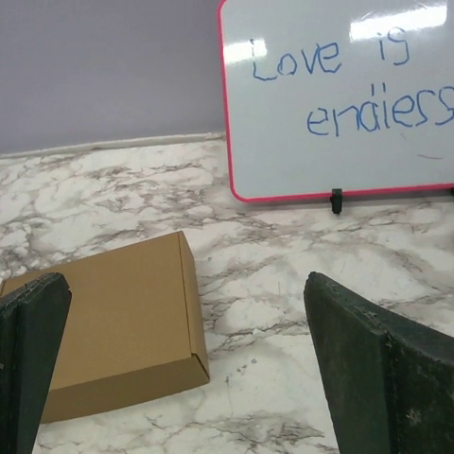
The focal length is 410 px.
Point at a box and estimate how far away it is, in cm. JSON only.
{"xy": [130, 355], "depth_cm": 42.5}
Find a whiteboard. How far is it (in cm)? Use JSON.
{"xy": [378, 85], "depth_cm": 52.9}
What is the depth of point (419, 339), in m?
0.084
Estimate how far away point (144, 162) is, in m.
0.788
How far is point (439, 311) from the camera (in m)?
0.435
